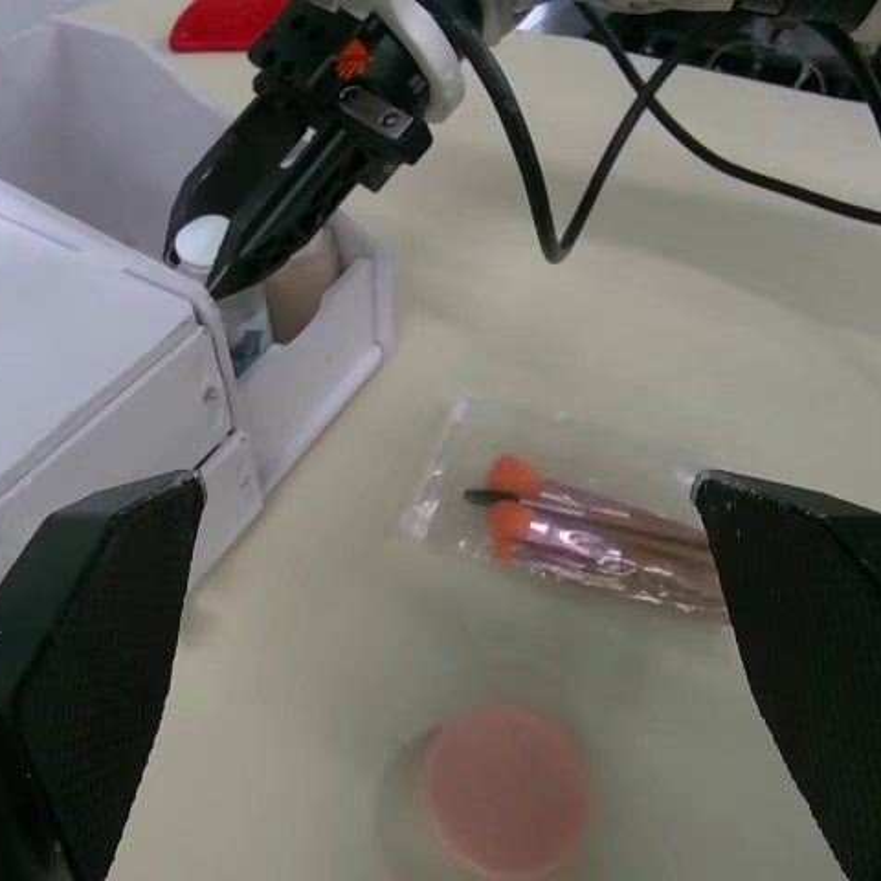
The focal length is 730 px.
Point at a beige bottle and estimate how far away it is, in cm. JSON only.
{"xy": [296, 289], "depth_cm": 31.9}
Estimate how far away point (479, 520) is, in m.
0.321
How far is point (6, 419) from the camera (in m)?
0.207
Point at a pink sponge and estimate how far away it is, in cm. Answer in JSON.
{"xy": [503, 771], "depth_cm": 23.9}
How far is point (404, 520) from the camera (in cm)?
32.5
